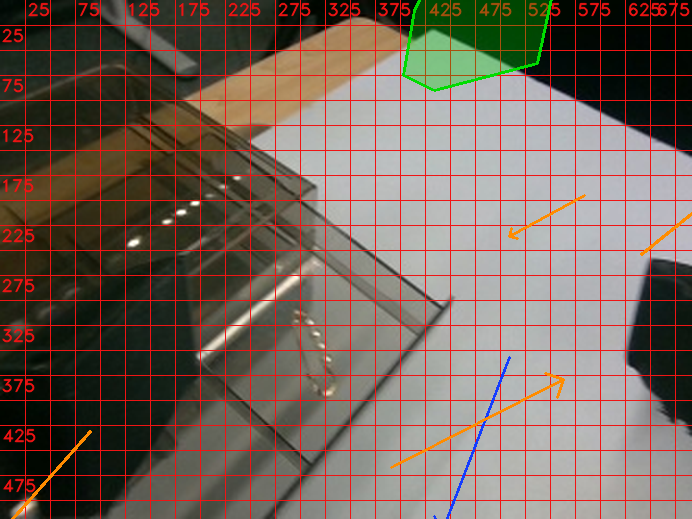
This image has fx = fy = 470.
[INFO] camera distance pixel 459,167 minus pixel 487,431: 13 cm
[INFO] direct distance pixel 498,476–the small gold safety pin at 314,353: 12 cm
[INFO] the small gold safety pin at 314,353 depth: 27 cm
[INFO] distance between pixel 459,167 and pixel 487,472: 23 cm
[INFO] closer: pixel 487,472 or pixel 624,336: pixel 487,472
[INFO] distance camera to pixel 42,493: 6 cm
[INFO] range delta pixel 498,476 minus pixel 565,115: -20 cm
